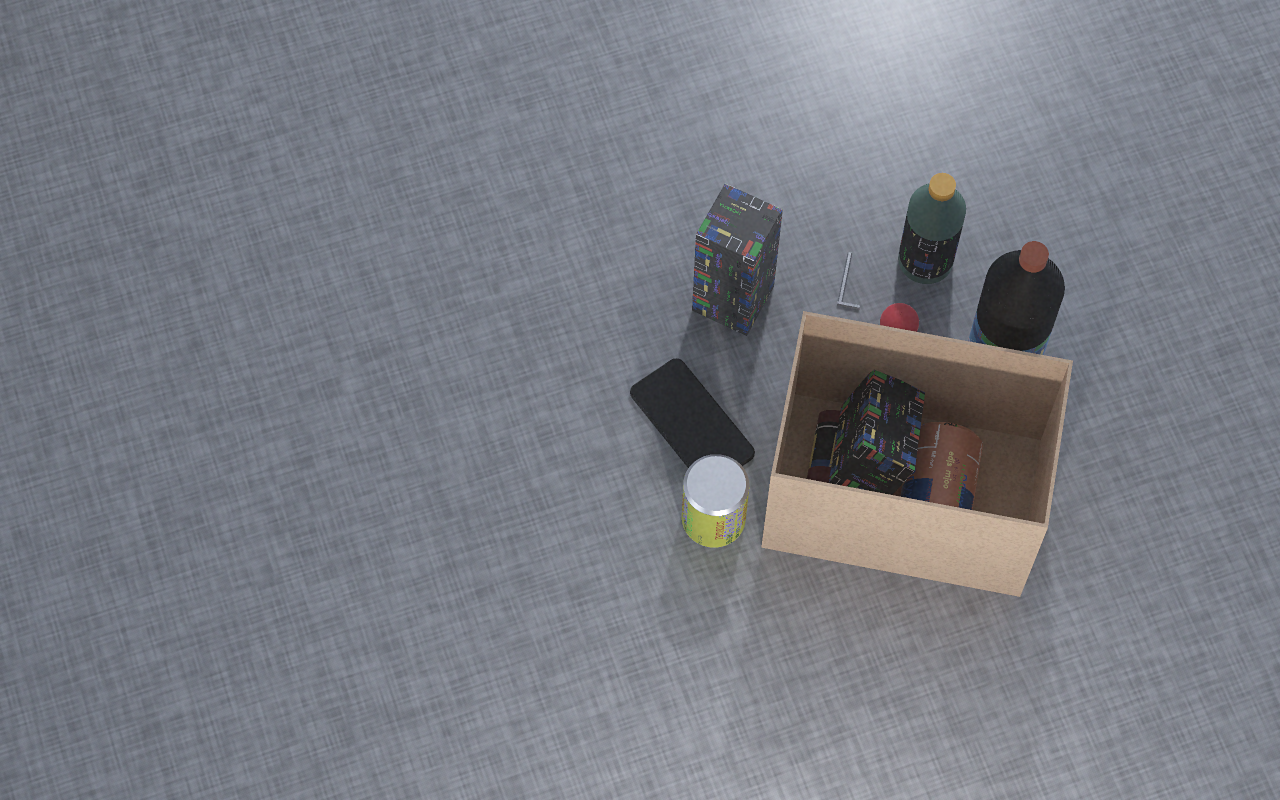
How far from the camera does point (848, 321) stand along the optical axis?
9.713ft

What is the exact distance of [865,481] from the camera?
3.00 meters

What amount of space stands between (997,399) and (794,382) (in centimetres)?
24.1

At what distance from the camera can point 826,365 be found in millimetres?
3073

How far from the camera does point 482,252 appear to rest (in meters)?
3.24

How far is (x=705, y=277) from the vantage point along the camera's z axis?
311.1 cm

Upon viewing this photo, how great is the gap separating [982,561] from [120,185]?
3.744 ft

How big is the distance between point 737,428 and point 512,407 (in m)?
0.27

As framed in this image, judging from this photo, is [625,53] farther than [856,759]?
Yes

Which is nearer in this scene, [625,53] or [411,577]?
[411,577]

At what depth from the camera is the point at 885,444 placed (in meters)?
2.98

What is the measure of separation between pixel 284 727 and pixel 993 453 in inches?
34.42

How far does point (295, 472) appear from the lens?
3.12m

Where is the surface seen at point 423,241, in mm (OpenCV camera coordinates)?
(-261, -191, 3244)

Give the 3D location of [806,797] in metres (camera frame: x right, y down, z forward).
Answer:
(0.184, 0.439, 2.970)

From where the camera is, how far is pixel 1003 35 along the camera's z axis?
11.036 feet

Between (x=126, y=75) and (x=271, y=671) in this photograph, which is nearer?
(x=271, y=671)
